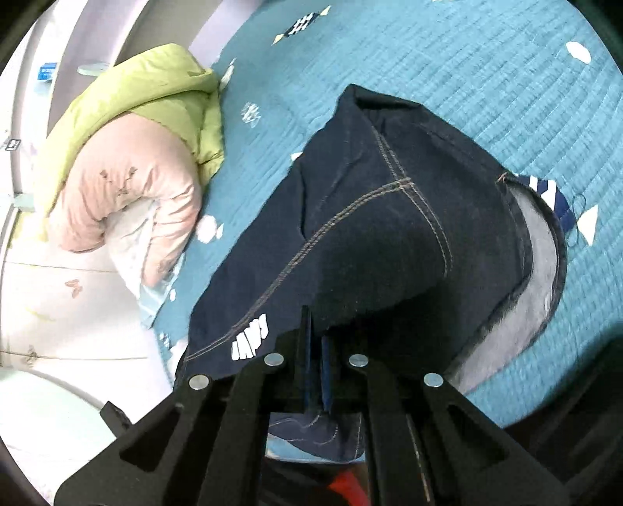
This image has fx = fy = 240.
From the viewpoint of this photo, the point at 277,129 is 35.2 cm away.
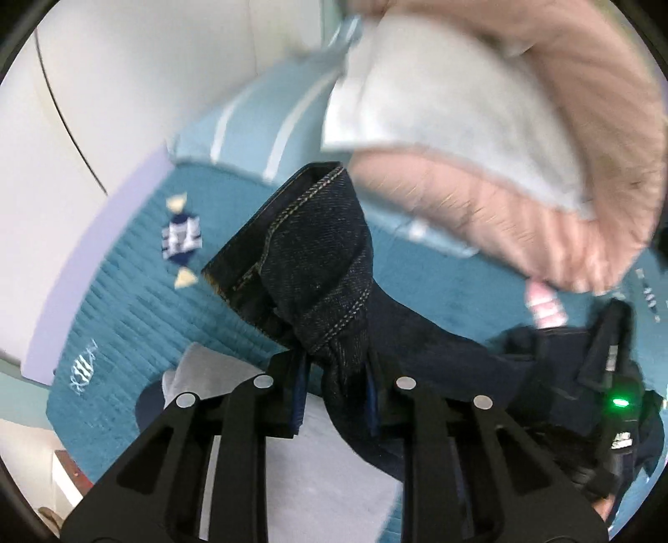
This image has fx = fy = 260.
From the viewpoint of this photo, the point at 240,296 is 9.9 cm away.
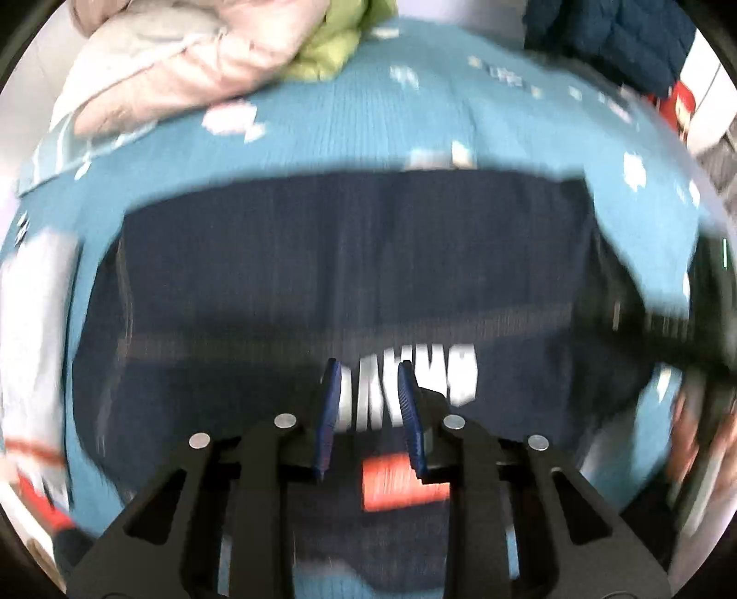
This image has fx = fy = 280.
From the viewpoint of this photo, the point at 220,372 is 17.4 cm away.
